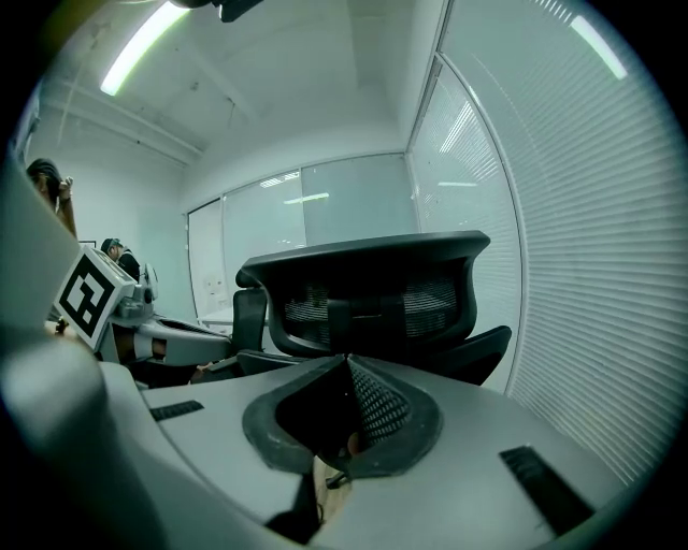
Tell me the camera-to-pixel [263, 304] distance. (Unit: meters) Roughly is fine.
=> 1.0 m
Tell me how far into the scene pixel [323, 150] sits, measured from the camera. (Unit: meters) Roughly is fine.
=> 1.8 m
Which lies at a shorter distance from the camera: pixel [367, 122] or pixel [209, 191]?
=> Pixel [367, 122]
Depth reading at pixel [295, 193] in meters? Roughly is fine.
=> 1.8 m
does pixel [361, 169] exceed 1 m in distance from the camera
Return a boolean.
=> True
